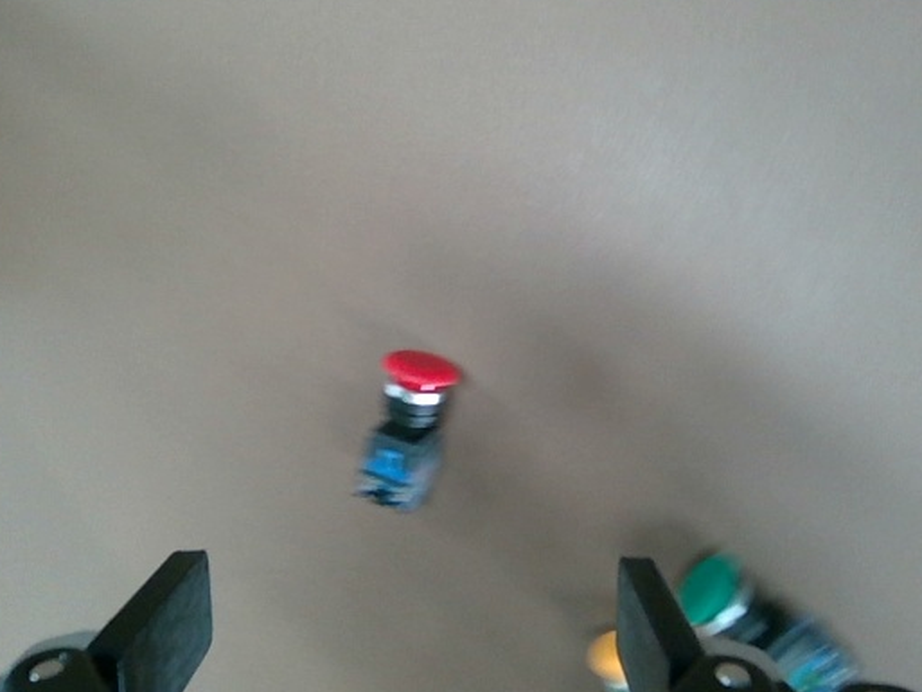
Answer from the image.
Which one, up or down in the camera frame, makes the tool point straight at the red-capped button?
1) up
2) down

1)

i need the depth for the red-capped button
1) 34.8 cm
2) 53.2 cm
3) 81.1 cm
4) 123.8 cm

1)

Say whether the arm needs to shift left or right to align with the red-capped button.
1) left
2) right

1)

